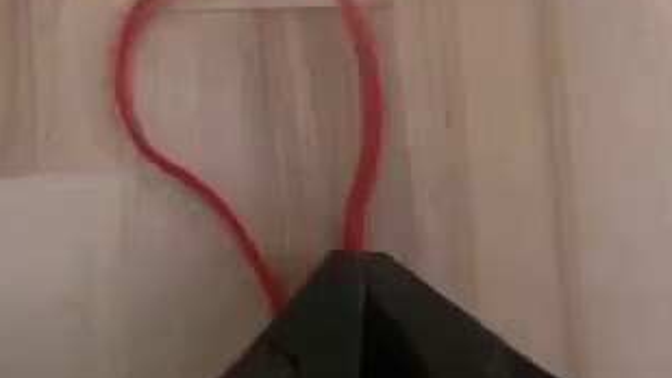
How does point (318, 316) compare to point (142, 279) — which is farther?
point (142, 279)

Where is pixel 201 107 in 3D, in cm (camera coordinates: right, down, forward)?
(-2.1, -1.3, 10.8)

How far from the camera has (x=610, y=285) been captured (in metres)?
0.116

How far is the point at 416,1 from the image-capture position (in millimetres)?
115

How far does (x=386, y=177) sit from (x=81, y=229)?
0.155ft

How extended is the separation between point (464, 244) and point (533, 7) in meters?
0.042

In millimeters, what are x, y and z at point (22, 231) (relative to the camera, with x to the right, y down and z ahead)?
(-47, 6, 102)

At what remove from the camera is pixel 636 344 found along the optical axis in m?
0.115

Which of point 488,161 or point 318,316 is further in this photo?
point 488,161

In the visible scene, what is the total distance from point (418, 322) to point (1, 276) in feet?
0.204

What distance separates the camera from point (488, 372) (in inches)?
2.71

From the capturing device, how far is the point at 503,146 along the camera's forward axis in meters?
0.115

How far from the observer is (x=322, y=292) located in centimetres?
8.8

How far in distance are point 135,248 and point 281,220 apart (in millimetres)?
22

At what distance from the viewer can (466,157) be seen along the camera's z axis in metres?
0.114

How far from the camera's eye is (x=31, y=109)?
0.341ft

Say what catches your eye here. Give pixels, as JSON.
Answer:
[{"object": "red rubber band", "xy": [242, 68]}]
